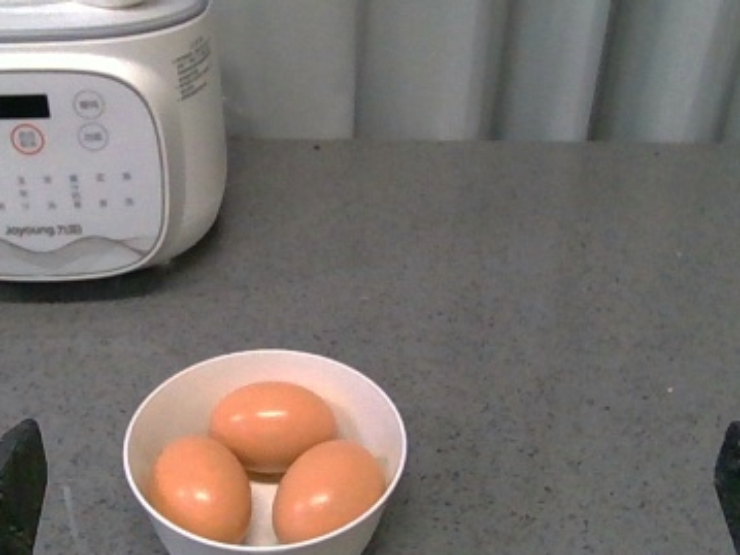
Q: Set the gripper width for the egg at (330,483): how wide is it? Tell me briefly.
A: 3.4 centimetres
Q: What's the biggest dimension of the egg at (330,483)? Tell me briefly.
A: Roughly 4.7 centimetres at its longest.
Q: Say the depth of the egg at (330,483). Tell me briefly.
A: Roughly 33.2 centimetres from the viewpoint.
